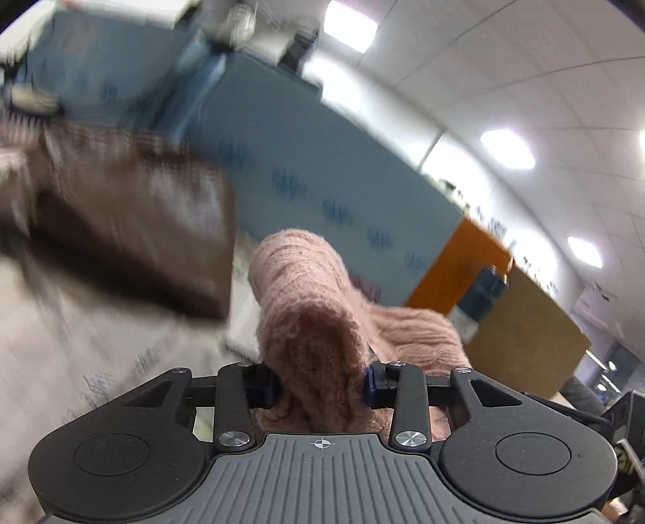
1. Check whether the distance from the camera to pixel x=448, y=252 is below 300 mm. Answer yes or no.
no
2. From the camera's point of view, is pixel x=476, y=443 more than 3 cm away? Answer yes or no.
yes
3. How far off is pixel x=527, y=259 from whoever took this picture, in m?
4.243 m
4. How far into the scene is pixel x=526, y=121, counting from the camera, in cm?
220.3 cm
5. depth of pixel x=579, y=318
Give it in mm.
4240 mm
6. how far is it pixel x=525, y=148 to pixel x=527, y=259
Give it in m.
2.253 m
